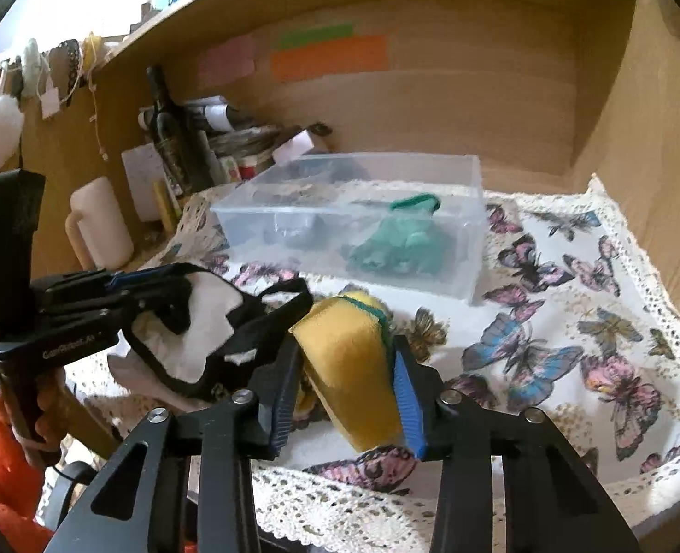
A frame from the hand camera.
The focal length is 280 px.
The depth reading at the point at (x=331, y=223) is 22 cm.
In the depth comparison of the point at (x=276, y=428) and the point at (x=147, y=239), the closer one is the point at (x=276, y=428).
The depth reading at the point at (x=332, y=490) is 11 cm.
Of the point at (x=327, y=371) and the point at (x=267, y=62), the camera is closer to the point at (x=327, y=371).
